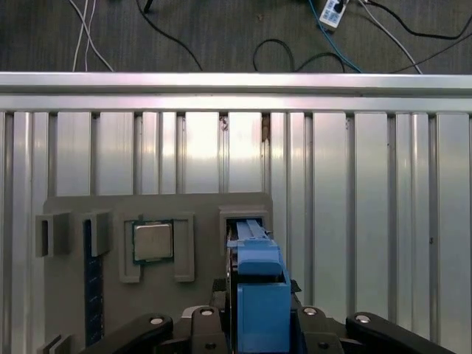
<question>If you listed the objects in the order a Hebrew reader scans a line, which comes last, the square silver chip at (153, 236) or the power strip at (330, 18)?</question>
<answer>The square silver chip.</answer>
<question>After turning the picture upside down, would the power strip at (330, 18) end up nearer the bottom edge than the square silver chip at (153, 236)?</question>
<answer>Yes.</answer>
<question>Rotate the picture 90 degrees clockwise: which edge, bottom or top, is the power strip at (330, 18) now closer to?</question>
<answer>Bottom.</answer>
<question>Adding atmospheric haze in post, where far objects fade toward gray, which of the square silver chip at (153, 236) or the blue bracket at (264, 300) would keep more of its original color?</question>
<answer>The blue bracket.</answer>
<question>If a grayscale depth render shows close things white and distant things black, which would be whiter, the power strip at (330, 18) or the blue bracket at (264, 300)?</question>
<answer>The blue bracket.</answer>
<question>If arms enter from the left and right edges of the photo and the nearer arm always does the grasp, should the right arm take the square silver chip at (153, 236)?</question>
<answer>No.</answer>
